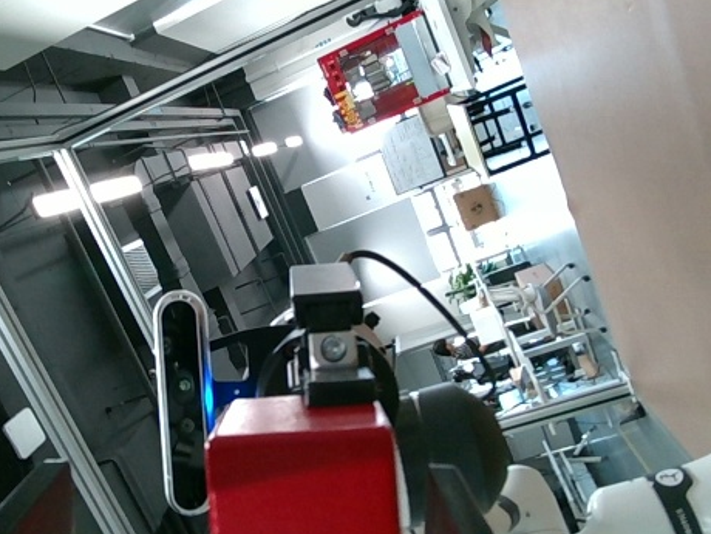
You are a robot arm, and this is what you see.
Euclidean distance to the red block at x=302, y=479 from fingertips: 0.5 inches
